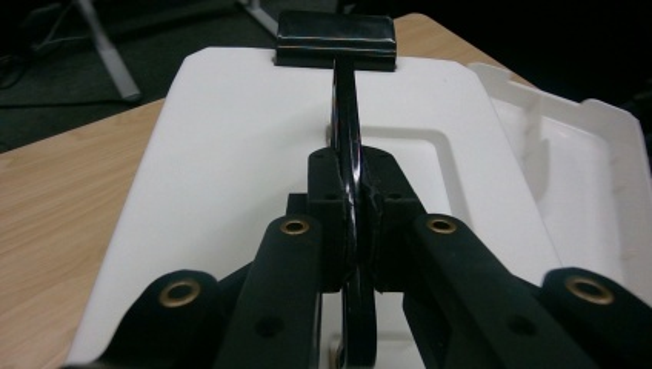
hey which is further back, the spot at pixel (x=597, y=128) or the spot at pixel (x=183, y=25)
Answer in a sentence.
The spot at pixel (x=183, y=25) is further away.
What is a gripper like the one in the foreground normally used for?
It is normally used for grasping and moving objects.
depth of the spot at pixel (x=77, y=268)
Report lengths in centimetres. Round it. Tell me briefly.
About 32 centimetres from the camera.
Which has the larger depth value, the spot at (x=335, y=39) or the spot at pixel (x=31, y=17)? Answer in a sentence.
The spot at pixel (x=31, y=17) is further away.
Measure the straight-line distance from the spot at (x=335, y=39) to the spot at pixel (x=31, y=17). Report lengths in centimetres. Round it. Answer in a sentence.
My estimate is 221 centimetres.
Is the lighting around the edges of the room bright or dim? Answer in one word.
Dim
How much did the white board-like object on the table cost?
I can't tell its price from the photo.
